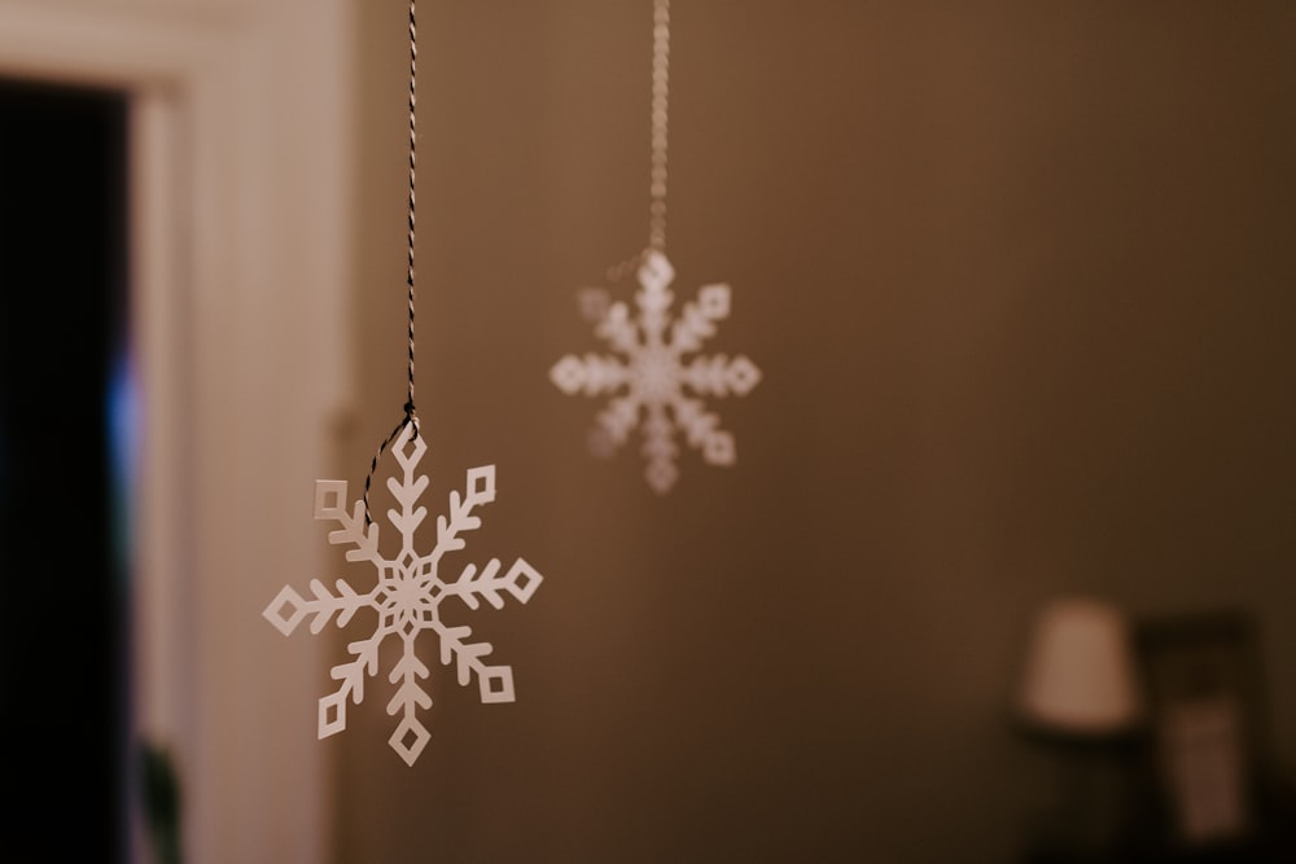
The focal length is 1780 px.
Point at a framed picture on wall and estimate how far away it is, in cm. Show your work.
Position in the image: (1205, 724)
Edge pixels: (1198, 615), (1213, 846)
Size in pixels = sqrt((1213 - 1198)^2 + (846 - 615)^2) = 231 px
Actual size ≈ 31.0 cm
Depth = focal length * actual size / size in pixels = 1780 * 31.0 / 231 = 238.9 cm
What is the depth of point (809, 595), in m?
2.103
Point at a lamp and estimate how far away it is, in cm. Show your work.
Position in the image: (1080, 671)
Edge pixels: (1077, 597), (1081, 736)
Size in pixels = sqrt((1081 - 1077)^2 + (736 - 597)^2) = 139 px
Actual size ≈ 17.4 cm
Depth = focal length * actual size / size in pixels = 1780 * 17.4 / 139 = 222.8 cm
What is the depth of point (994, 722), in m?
2.260
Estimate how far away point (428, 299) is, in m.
1.859
